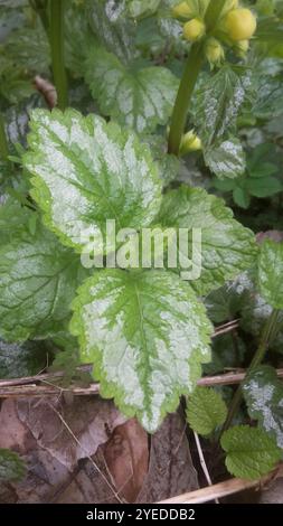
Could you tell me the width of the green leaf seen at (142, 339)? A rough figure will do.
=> 0.05 meters or so.
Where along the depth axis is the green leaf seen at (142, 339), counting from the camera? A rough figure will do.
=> The depth is 0.35 meters.
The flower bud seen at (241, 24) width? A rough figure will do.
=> Approximately 0.01 meters.
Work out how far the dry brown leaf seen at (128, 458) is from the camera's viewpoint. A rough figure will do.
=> I'd estimate 0.44 meters.
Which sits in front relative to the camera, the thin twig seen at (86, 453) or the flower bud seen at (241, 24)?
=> That would be the flower bud.
